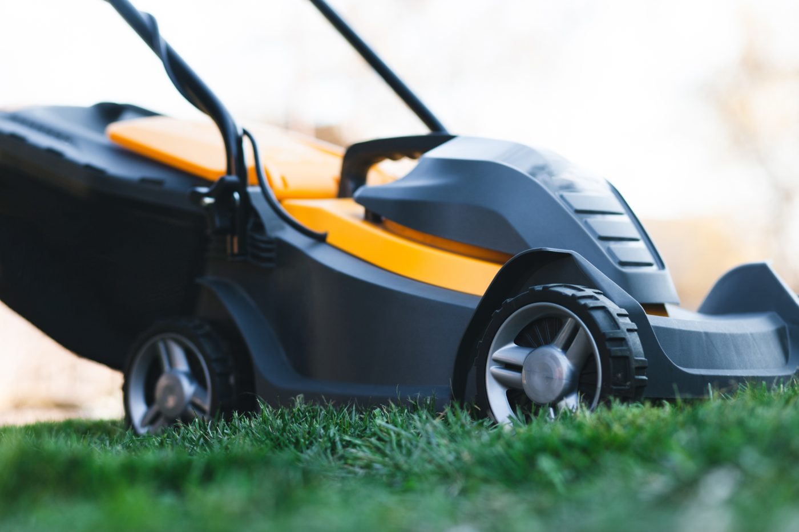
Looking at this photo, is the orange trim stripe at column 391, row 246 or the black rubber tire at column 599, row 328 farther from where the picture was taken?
The orange trim stripe.
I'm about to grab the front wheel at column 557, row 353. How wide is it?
0.5 ft.
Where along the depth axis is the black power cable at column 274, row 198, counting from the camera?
5.2 ft.
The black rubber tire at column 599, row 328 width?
0.5 ft.
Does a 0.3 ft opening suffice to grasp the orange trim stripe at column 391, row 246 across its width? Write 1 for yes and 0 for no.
1
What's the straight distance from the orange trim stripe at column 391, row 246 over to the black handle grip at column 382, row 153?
0.7 ft.
